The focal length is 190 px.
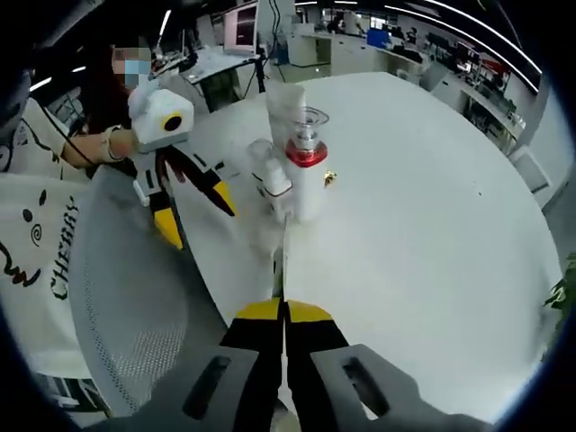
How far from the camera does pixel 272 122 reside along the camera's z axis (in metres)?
0.211

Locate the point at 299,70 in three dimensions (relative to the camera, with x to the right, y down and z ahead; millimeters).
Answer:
(245, -2580, 2637)

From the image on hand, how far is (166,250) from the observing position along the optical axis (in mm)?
278

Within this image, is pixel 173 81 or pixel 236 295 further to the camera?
pixel 173 81

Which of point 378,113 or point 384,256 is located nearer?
point 384,256

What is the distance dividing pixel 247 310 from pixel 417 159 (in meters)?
0.454

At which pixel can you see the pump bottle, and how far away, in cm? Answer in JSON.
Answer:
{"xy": [301, 163], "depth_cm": 18.6}

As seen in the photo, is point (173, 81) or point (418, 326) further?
point (173, 81)

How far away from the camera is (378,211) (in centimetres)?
28.9

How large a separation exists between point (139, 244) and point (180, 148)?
15.8 centimetres

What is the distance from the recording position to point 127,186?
9.51 inches

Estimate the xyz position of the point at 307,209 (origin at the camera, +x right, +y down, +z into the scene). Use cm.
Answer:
(3.0, -1.0, 25.8)

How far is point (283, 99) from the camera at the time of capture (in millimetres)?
175

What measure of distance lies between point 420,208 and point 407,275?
0.443 feet

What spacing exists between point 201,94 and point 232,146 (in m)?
1.486

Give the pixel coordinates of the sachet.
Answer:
(281,261)

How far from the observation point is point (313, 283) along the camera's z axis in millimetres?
240

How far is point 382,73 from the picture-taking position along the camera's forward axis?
74.4 cm

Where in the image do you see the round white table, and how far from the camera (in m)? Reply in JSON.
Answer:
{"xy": [432, 198], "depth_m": 0.293}

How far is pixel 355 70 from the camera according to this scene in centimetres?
193.9
